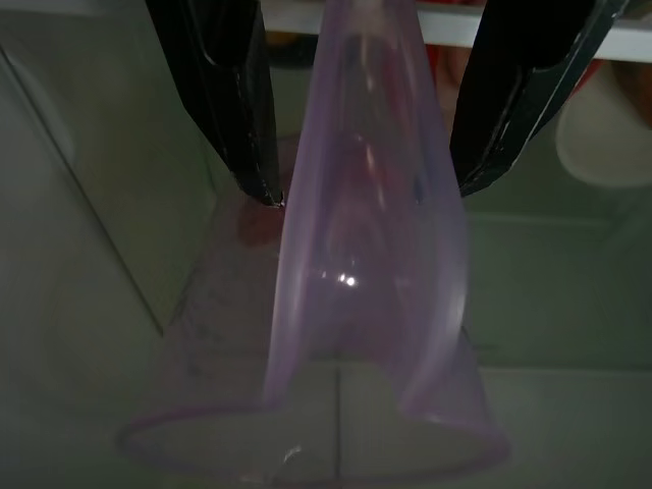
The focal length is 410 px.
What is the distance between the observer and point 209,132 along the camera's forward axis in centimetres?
7.6

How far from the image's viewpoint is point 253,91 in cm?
7.2

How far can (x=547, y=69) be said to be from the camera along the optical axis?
2.51 inches

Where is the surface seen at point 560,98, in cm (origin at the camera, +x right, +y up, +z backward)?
(4.1, 2.6, -6.9)

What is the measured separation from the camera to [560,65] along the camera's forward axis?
0.063m

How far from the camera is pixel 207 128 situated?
0.076m

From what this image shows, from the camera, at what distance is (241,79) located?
6.8cm

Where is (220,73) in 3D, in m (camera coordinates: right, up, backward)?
(-0.017, 0.029, -0.066)

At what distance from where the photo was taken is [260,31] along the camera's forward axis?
71 millimetres

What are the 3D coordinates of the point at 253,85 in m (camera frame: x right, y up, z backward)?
(-0.013, 0.029, -0.071)

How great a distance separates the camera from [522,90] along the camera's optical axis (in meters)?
0.067

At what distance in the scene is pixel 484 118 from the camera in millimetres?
78
